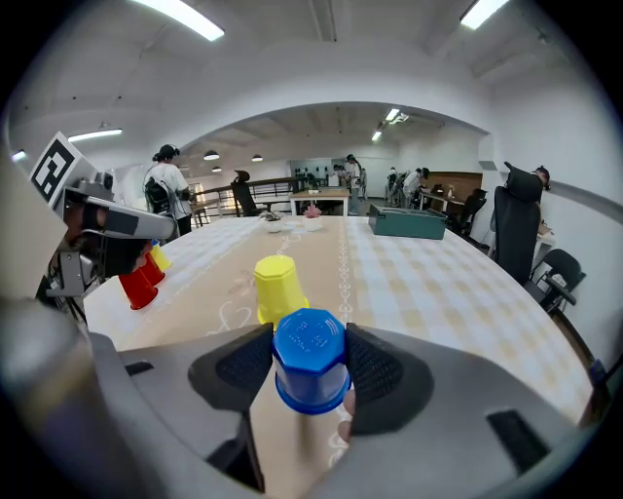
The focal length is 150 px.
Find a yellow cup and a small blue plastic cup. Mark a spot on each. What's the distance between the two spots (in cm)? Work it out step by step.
Yellow cup: at (279, 293), depth ≈ 15.4 cm
Small blue plastic cup: at (312, 380), depth ≈ 6.9 cm
Difference in the image plane ≈ 4.6 cm
Depth difference = 15.4 - 6.9 = 8.5 cm
Total distance = √(difference in the image plane² + depth difference²) = √(4.6² + 8.5²) = 9.7 cm
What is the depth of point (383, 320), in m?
0.176
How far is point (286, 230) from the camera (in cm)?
52.2
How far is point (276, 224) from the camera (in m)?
0.489
